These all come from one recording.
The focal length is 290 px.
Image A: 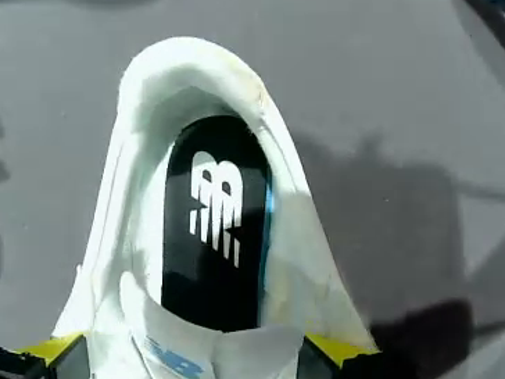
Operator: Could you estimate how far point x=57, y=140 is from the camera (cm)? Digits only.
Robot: 19.6
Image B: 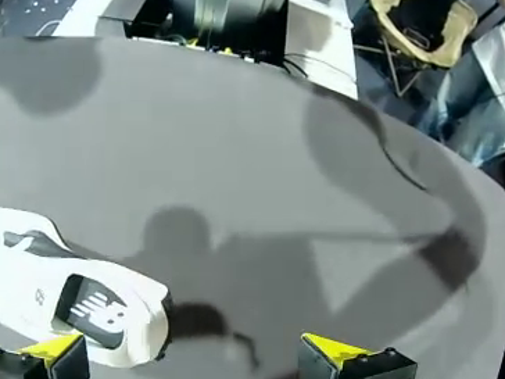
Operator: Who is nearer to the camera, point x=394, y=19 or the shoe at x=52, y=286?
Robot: shoe at x=52, y=286
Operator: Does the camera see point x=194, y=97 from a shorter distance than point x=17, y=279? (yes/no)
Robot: No.
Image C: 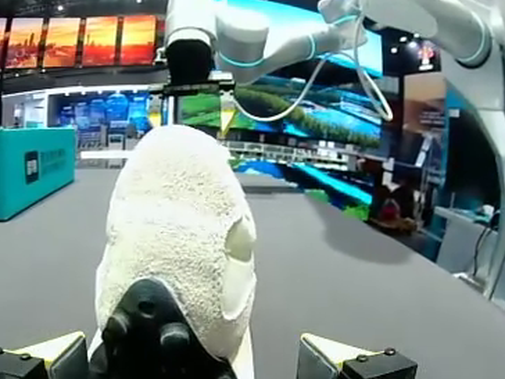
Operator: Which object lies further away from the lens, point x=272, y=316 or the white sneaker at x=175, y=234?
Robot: point x=272, y=316
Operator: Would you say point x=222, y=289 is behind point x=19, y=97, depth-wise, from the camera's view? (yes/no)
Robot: No.
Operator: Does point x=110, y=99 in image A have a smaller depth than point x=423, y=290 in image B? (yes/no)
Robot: Yes.
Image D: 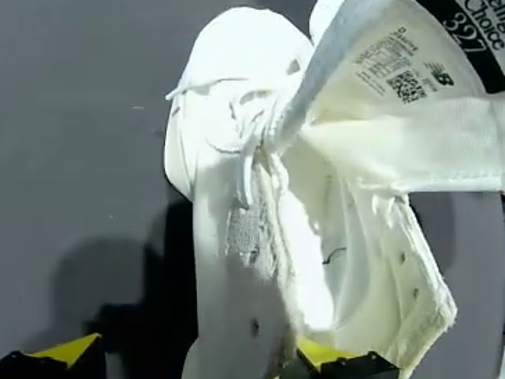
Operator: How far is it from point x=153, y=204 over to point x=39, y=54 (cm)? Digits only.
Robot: 16.3
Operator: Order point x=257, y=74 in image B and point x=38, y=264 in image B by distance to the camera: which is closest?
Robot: point x=38, y=264 in image B
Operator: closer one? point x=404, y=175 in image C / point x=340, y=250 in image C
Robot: point x=340, y=250 in image C
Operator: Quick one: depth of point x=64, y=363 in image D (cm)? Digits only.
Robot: 6.3
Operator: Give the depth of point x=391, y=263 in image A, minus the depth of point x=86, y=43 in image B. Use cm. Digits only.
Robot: -15.5
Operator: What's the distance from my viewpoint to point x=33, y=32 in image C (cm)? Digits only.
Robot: 370.7
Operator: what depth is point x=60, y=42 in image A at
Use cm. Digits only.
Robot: 20.7
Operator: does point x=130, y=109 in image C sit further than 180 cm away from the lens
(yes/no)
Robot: Yes.
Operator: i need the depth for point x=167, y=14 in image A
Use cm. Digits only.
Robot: 21.2
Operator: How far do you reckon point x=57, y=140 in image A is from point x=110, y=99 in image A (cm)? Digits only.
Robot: 5.5
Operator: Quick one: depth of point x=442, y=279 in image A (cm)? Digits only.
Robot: 19.6
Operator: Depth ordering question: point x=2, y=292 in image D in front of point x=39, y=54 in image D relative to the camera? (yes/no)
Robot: Yes.
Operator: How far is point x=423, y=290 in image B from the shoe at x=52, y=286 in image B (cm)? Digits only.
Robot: 46.3
